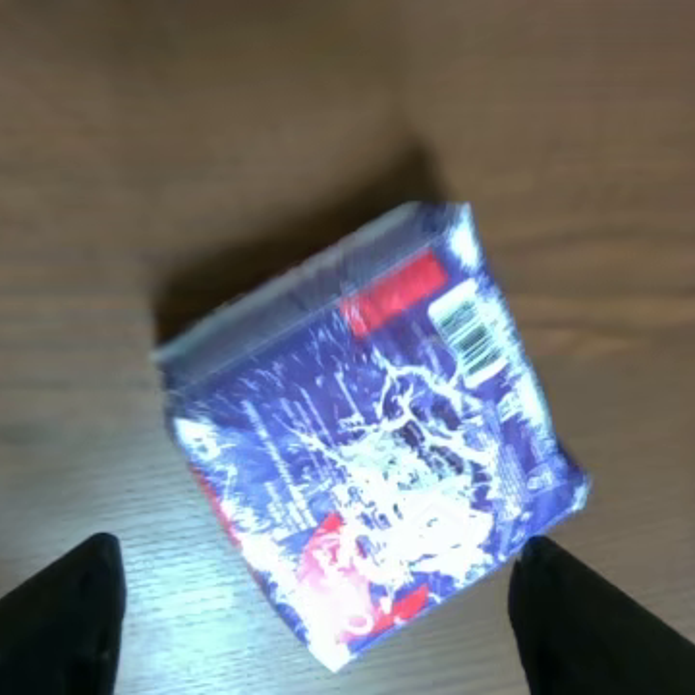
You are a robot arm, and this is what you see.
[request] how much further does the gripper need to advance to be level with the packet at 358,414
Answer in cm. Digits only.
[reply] 10.0
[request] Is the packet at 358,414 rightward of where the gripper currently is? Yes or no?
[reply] yes
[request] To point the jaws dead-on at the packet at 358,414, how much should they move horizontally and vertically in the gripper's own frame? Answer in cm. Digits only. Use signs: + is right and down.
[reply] (1.5, 3.5)
